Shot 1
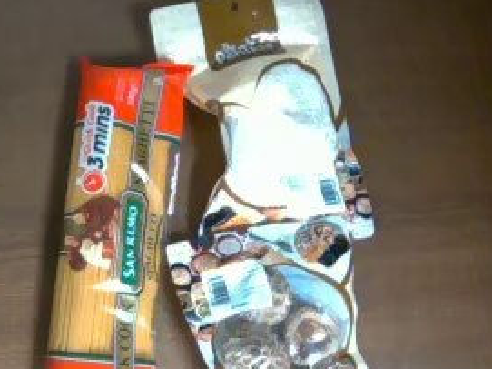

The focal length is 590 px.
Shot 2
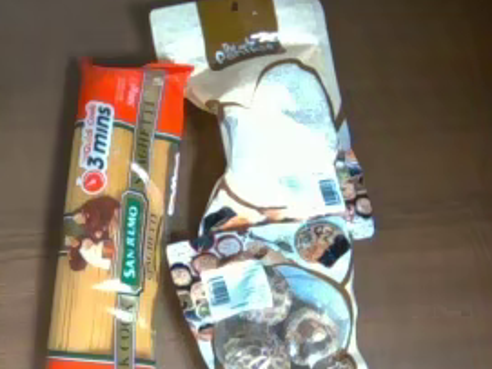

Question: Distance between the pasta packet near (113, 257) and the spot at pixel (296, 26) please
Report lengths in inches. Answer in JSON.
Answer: {"result_in": 10.6}

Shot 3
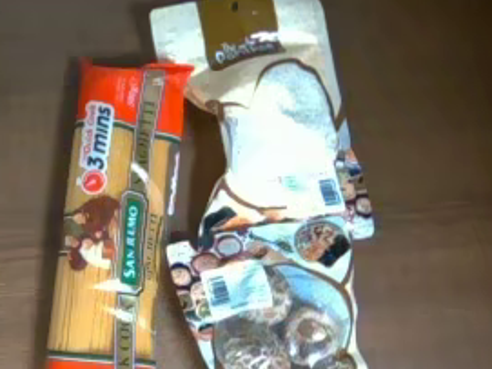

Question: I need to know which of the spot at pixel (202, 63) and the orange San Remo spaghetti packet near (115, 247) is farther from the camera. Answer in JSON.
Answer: {"result": "spot at pixel (202, 63)"}

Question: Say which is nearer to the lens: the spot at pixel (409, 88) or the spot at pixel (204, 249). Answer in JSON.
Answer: {"result": "spot at pixel (204, 249)"}

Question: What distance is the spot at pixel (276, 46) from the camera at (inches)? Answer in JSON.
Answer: {"result_in": 21.5}

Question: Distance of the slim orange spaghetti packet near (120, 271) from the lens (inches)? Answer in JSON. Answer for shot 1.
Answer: {"result_in": 16.9}

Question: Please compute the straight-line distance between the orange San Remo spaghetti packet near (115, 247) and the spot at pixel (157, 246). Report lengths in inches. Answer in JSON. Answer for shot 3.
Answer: {"result_in": 1.5}

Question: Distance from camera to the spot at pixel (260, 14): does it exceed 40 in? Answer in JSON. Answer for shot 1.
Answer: {"result": false}

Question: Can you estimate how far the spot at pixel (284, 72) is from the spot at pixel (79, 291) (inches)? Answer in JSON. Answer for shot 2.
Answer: {"result_in": 10.2}

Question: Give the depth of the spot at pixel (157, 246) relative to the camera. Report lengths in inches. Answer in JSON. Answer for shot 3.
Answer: {"result_in": 18.1}

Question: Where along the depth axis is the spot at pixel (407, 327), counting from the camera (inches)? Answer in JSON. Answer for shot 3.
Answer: {"result_in": 21.1}

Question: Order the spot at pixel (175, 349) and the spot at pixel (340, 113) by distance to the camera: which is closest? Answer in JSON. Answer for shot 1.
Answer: {"result": "spot at pixel (175, 349)"}

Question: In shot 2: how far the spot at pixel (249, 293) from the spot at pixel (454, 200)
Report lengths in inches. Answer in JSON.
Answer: {"result_in": 8.9}

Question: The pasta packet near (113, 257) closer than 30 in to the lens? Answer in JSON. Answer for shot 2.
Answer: {"result": true}

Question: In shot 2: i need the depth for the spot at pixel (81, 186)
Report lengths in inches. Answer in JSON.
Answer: {"result_in": 17.3}

